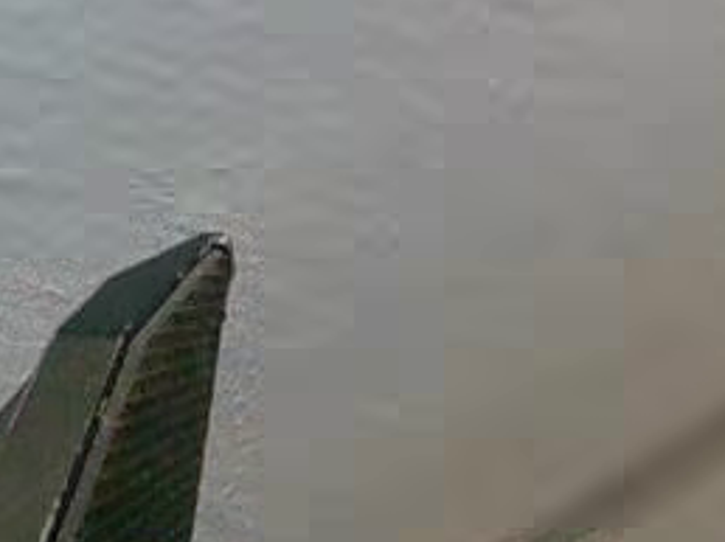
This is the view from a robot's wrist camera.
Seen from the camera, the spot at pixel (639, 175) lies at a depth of 14.6 inches.
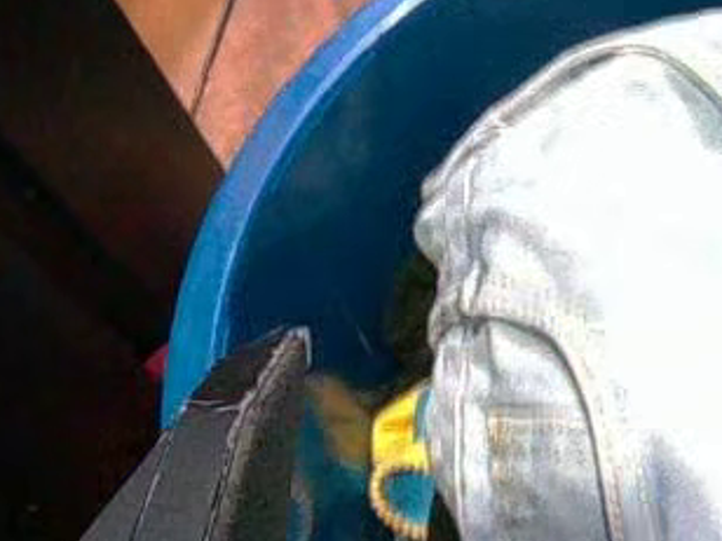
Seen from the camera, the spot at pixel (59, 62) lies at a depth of 14.1 inches.
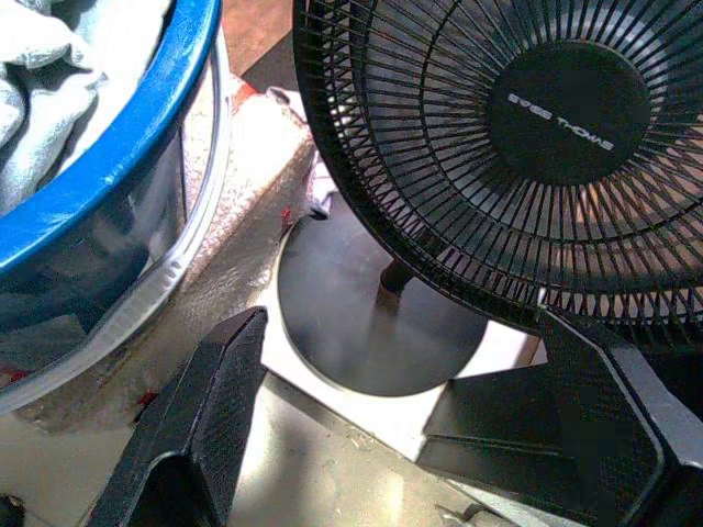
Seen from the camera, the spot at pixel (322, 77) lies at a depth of 10.6 inches.
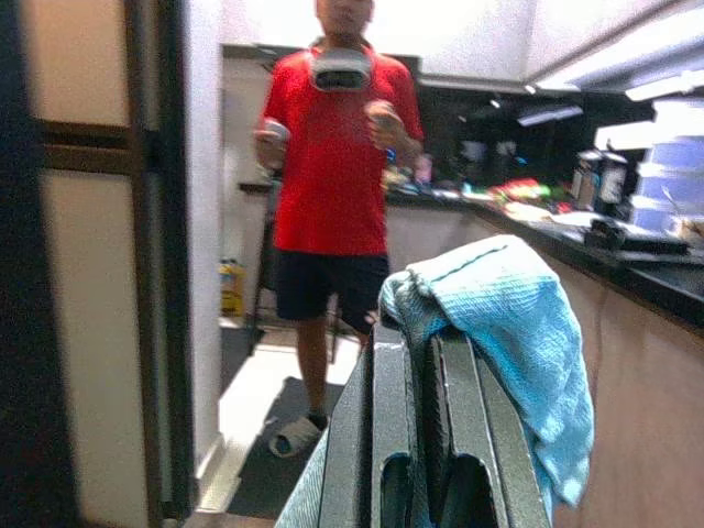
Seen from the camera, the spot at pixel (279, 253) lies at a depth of 52.2 inches.
